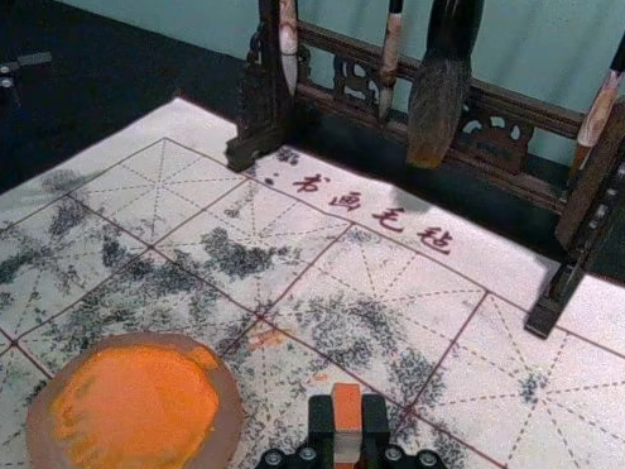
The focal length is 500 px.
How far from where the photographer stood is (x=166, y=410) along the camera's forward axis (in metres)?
0.229

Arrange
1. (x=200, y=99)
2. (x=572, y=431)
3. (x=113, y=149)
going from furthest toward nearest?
(x=200, y=99), (x=113, y=149), (x=572, y=431)

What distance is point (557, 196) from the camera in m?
0.277

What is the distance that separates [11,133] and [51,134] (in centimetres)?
3.6

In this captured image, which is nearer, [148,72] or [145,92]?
[145,92]

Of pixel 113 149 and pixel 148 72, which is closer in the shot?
pixel 113 149

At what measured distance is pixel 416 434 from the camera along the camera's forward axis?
0.238m

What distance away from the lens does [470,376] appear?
0.847 feet

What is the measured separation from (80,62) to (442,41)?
450 millimetres

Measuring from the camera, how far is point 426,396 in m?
0.252

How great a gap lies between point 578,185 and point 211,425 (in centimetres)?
22.4

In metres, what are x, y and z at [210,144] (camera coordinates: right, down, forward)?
(-0.087, -0.076, 0.430)

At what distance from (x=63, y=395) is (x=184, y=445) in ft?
0.234

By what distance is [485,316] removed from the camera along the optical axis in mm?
286

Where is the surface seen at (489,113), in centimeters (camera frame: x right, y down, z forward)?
(10.1, -6.9, 28.2)

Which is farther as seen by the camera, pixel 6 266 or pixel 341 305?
pixel 6 266

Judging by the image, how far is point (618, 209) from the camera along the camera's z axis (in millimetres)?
256

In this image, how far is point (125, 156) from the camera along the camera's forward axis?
0.420 m

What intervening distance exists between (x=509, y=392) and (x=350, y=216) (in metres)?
0.158

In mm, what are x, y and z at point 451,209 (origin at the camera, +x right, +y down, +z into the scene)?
(100, -18, 357)

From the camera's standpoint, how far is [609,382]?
0.254m

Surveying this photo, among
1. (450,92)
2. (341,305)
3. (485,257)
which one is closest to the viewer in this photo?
(450,92)
